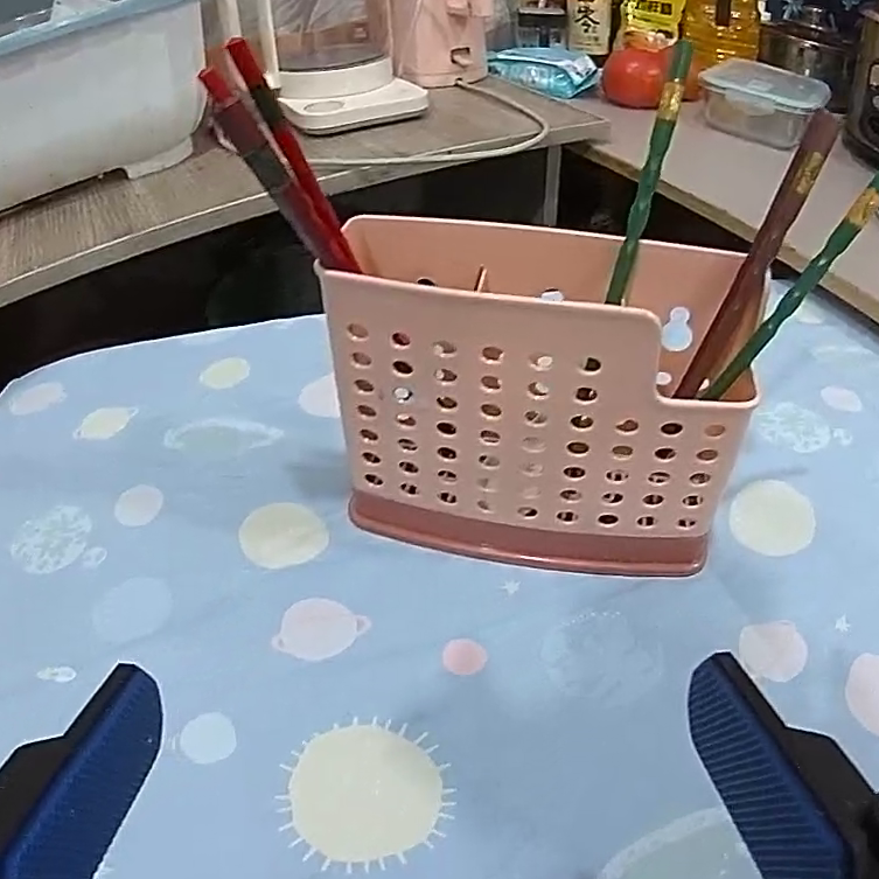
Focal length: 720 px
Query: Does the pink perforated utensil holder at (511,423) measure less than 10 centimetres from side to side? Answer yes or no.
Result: no
